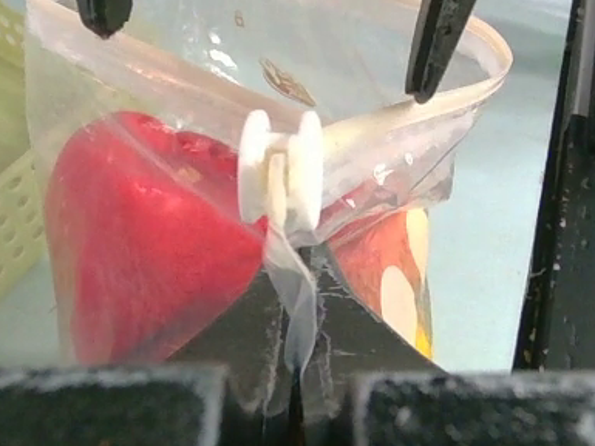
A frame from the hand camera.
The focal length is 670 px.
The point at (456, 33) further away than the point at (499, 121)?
no
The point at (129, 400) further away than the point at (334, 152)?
no
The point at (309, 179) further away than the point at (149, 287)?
no
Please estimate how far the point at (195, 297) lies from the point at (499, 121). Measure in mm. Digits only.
355
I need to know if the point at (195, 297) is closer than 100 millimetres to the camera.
no
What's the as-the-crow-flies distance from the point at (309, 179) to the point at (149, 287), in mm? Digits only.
76
